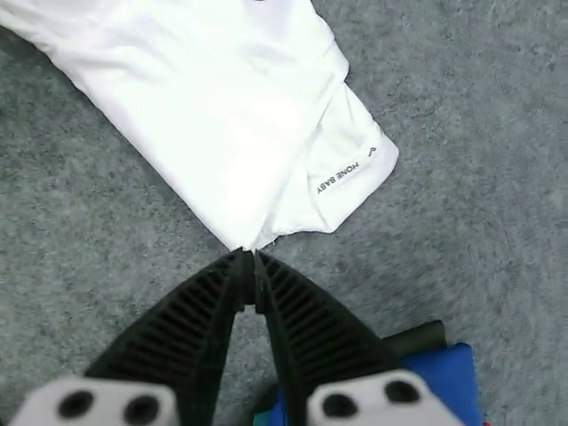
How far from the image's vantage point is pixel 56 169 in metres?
0.218

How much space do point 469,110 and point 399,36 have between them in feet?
0.208

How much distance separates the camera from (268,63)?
216mm

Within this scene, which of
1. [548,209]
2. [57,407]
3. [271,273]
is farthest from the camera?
[548,209]

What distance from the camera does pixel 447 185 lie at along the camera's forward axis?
0.259 meters

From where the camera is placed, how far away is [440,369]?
26.9 centimetres

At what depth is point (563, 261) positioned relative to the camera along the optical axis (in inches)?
11.52

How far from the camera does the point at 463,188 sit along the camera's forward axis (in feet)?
0.859

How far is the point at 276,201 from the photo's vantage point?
0.222m

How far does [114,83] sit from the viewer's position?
20.8 cm

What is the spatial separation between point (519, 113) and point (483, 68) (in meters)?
0.039

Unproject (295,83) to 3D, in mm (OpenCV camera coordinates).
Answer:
(9, -67, 218)

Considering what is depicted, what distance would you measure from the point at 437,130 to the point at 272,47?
0.112m

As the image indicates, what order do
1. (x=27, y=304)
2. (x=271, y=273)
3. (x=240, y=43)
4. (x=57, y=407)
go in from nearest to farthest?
(x=57, y=407), (x=271, y=273), (x=240, y=43), (x=27, y=304)

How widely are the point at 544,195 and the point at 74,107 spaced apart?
295 mm

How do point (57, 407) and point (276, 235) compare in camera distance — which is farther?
point (276, 235)

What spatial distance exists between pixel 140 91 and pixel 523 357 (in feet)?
1.100

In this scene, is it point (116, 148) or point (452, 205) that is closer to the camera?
point (116, 148)

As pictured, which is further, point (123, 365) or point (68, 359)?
point (68, 359)

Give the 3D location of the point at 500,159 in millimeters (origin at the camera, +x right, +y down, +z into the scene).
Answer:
(142, -31, 259)

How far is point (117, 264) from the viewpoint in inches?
9.45

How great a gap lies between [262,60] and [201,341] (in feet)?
0.541

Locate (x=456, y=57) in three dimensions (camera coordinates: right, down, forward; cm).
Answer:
(10.3, -8.7, 23.4)
